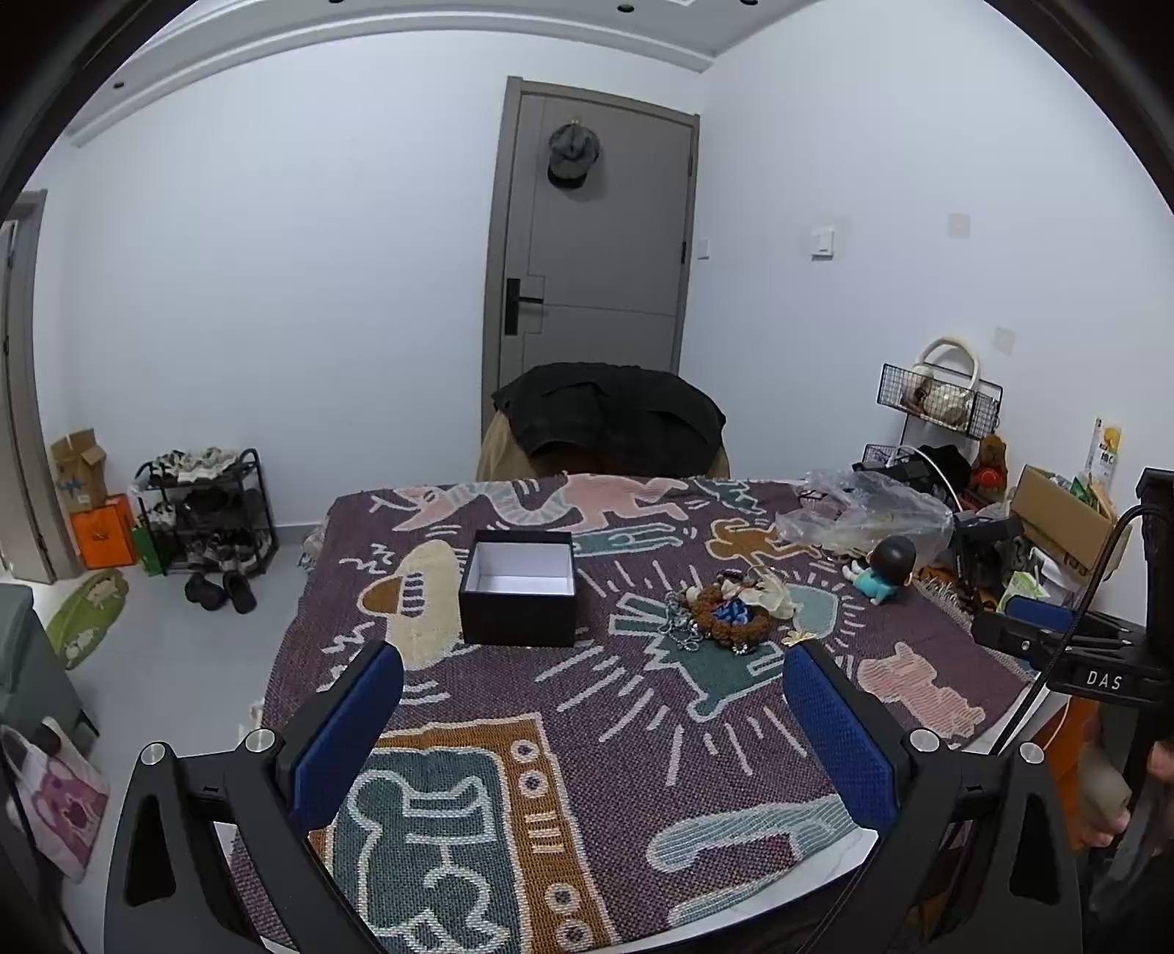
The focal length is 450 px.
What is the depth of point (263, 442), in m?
1.548
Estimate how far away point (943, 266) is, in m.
0.697
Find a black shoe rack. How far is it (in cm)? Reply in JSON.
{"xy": [226, 508], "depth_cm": 141.0}
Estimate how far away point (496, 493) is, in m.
0.664
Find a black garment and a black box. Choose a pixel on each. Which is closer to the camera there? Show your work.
Black garment: pixel (646, 422), depth: about 91.3 cm
Black box: pixel (519, 574), depth: about 49.4 cm
Compare the depths: 49.4 < 91.3
Closer to the camera: black box
